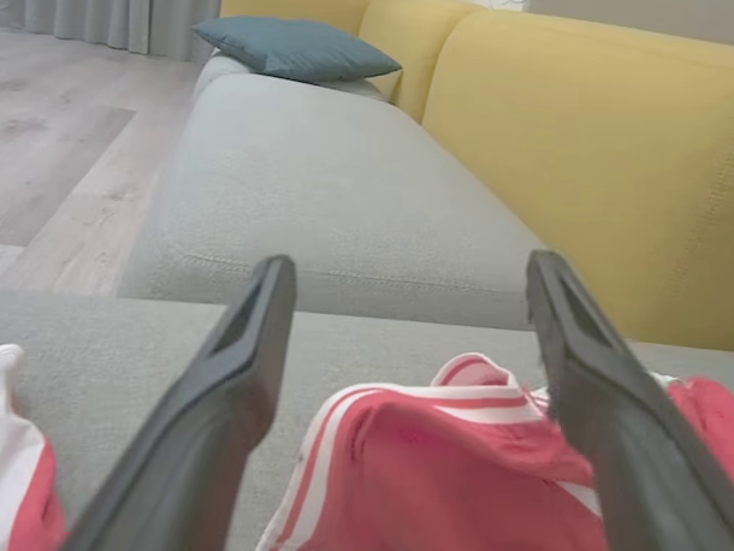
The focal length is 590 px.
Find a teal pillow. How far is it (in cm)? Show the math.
Pixel: (307, 52)
Opposite edges: (196, 34), (399, 65)
Apparent size = √((399 − 196)² + (65 − 34)²) = 205 px
True size ≈ 62.5 cm
Depth = focal length × true size ÷ apparent size = 590 × 62.5 ÷ 205 = 179.9 cm
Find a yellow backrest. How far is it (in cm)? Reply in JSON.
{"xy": [692, 160], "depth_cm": 69.7}
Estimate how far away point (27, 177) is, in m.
1.473
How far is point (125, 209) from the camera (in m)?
1.431
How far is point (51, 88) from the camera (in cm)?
229.1
